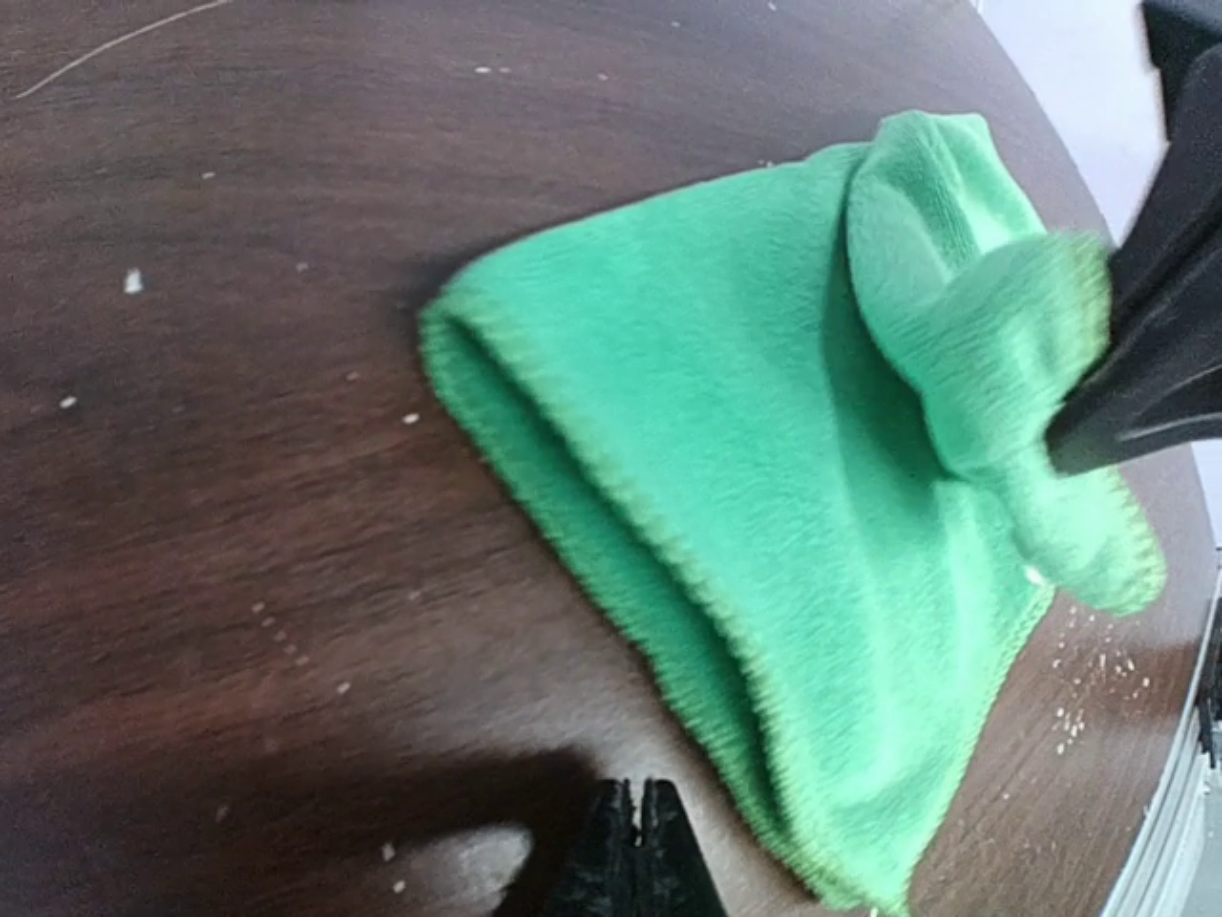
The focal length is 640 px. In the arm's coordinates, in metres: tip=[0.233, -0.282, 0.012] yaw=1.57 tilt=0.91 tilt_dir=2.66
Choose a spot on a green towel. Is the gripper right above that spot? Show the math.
Green towel: at (766, 392)
Going straight down, the gripper lands at: (619, 807)
Offset right in the image ≈ 0.030 m
Offset up in the image ≈ 0.080 m
Image right, in the arm's axes = (cos(yaw), sin(yaw)) = (cos(1.57), sin(1.57)) = (0.001, 1.000)
Image up, in the arm's axes = (-sin(yaw), cos(yaw)) = (-1.000, 0.001)
Move = offset right · image right + offset up · image up = 0.030 · (0.001, 1.000) + 0.080 · (-1.000, 0.001) = (-0.080, 0.030) m
New position = tip + move = (0.233, -0.282) + (-0.080, 0.030) = (0.153, -0.252) m
Distance to move = √((-0.080)² + 0.030²) = 0.085 m
Lined up (within 0.02 m)? 0.085 ≥ 0.02, so no
